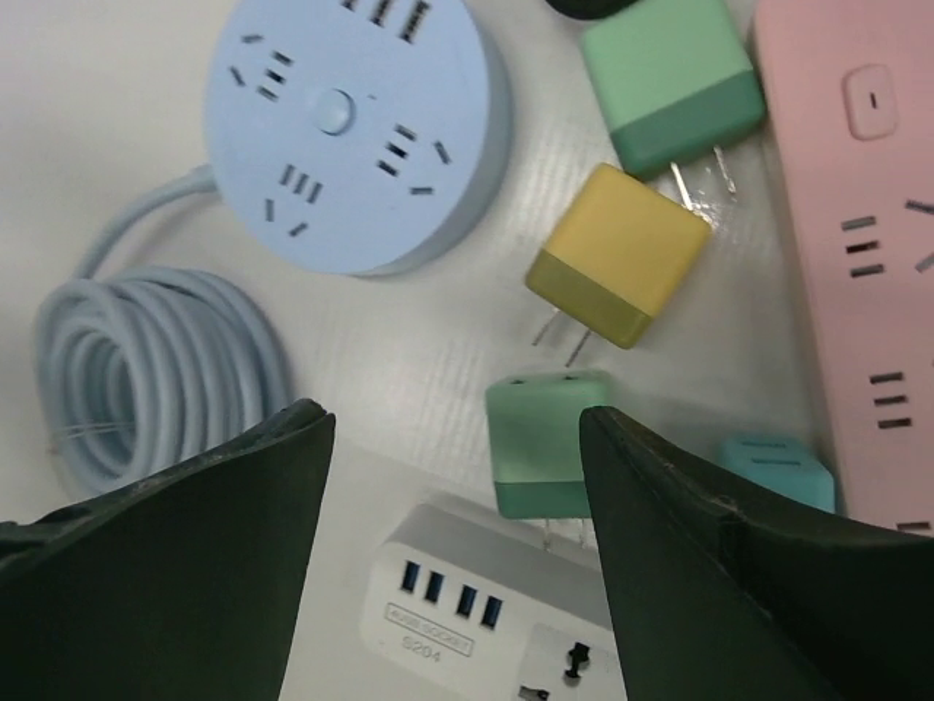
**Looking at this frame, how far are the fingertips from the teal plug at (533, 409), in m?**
Roughly 0.046 m.

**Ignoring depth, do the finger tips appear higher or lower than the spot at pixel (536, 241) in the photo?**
The finger tips are lower in the photo.

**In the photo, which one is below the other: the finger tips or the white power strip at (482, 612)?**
In the photo, the white power strip at (482, 612) is below the finger tips.

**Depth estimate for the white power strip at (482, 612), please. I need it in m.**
Looks like 0.196 m.

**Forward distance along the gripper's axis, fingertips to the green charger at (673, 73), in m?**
About 0.081 m, forward only.

